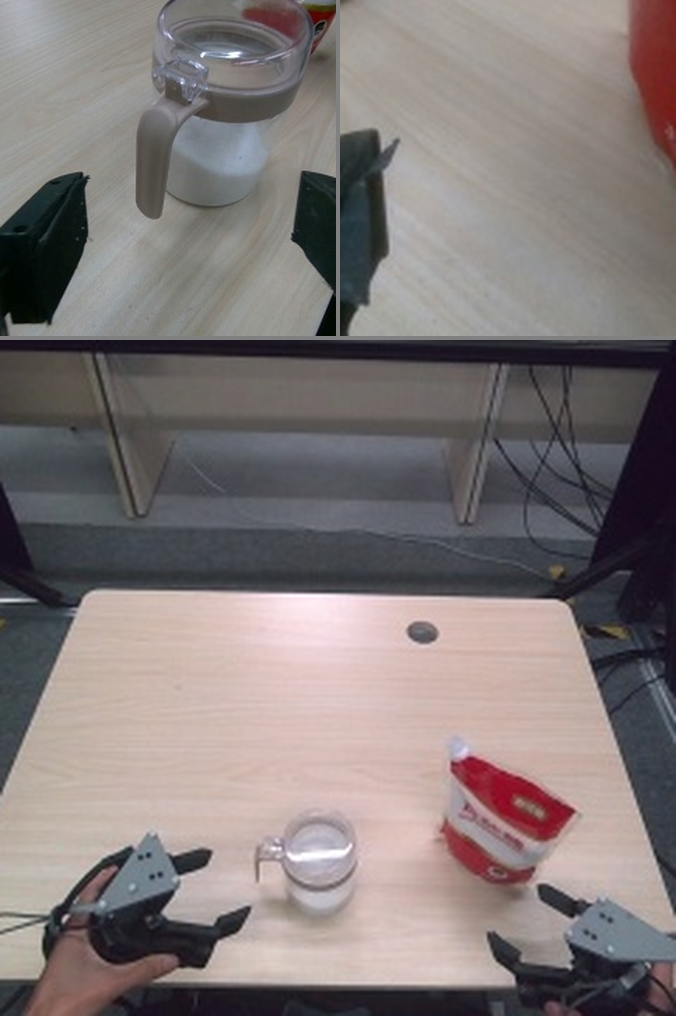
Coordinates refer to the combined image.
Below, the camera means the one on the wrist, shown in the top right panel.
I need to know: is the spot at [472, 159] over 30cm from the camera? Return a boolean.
False
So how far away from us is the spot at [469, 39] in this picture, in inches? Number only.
8.9
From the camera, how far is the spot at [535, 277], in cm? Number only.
16.5
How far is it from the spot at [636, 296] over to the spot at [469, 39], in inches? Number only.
4.6
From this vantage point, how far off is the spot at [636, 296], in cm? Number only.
16.0
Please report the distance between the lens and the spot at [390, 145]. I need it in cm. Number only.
19.1
